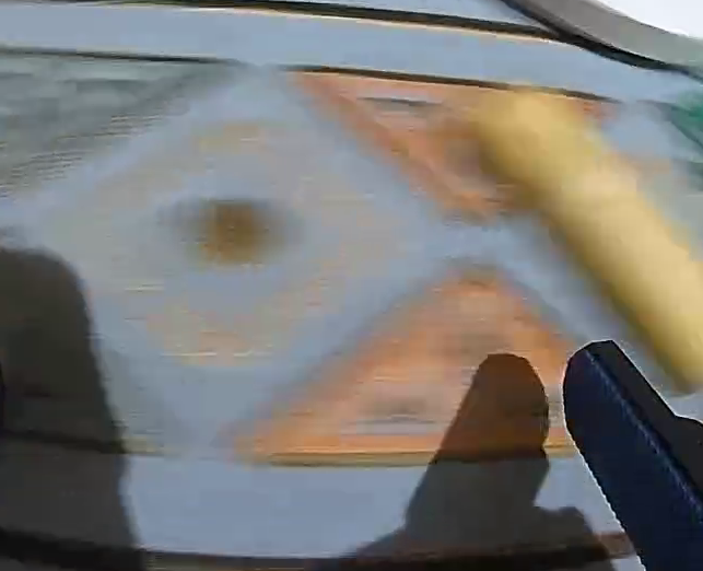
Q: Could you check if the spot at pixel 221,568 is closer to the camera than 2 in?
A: No.
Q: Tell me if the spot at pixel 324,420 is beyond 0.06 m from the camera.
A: Yes.
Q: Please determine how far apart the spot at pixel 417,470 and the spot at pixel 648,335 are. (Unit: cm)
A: 5.6 cm or so.
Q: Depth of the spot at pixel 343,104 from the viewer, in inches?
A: 5.7 in or so.
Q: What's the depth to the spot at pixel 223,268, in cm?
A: Its depth is about 12.4 cm.
